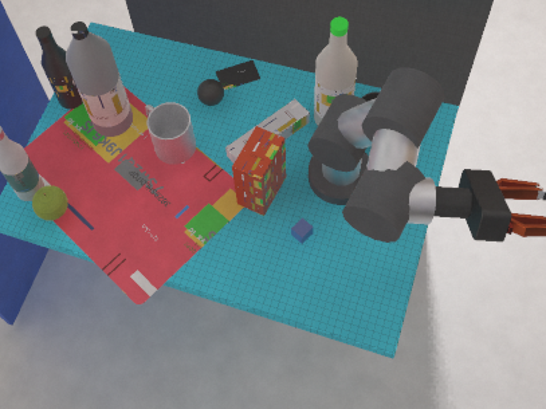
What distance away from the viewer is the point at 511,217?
4.153ft

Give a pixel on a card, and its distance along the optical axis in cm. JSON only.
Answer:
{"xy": [238, 75], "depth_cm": 171.3}

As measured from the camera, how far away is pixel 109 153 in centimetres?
163.8

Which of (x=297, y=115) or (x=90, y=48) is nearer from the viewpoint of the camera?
(x=90, y=48)

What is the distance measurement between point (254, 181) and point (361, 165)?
0.24 m

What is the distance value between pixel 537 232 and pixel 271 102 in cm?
63.6

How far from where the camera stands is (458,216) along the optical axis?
128.5 centimetres

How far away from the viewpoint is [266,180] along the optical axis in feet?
4.81

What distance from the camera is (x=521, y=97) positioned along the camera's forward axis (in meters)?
2.73

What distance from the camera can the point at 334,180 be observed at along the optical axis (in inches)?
60.66

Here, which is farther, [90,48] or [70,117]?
[70,117]

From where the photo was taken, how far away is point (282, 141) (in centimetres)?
146.0

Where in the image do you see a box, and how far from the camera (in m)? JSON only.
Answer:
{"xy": [259, 170], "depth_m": 1.435}

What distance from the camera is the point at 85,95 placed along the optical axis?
5.001 ft

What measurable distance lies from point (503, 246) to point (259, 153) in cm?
129.0

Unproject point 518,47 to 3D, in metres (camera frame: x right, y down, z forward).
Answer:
(0.831, -0.538, 2.820)

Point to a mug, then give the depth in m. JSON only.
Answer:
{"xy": [171, 126], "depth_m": 1.646}

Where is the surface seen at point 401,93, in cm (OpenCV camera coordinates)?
(19.8, -17.3, 126.3)

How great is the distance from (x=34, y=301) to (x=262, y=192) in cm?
126.3
